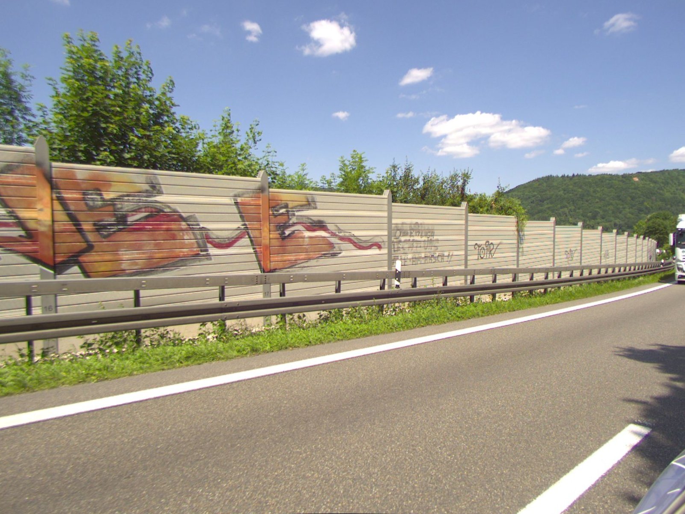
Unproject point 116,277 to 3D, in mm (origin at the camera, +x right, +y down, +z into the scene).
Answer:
(-3312, 286, 6245)

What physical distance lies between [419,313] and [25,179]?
781 cm

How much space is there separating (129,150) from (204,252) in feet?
13.3

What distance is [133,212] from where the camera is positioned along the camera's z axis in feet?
25.0

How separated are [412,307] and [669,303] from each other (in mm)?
9804

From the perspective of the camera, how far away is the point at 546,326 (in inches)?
361

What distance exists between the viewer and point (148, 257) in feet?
25.6

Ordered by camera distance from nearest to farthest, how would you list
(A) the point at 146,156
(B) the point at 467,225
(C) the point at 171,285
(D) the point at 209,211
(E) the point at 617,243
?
(C) the point at 171,285
(D) the point at 209,211
(A) the point at 146,156
(B) the point at 467,225
(E) the point at 617,243

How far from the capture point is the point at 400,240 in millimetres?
12294

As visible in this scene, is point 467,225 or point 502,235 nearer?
point 467,225

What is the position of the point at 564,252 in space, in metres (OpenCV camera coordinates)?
(10.94, -0.24, 20.97)

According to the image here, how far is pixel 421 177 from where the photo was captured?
1635cm

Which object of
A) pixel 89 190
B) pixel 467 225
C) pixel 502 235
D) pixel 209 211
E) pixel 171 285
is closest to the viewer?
pixel 171 285

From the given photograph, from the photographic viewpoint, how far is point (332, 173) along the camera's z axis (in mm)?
17509

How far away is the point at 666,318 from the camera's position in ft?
33.5

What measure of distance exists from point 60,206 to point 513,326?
29.1 feet

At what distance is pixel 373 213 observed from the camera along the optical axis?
11529 mm

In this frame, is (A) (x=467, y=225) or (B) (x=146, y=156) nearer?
(B) (x=146, y=156)

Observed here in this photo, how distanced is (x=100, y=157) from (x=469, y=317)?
30.1 ft

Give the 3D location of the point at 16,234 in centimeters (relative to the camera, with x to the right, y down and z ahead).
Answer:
(-502, -33, 655)

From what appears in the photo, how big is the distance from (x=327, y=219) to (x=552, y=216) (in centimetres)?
1413

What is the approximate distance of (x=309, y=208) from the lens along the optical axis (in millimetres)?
10132

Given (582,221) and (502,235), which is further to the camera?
(582,221)
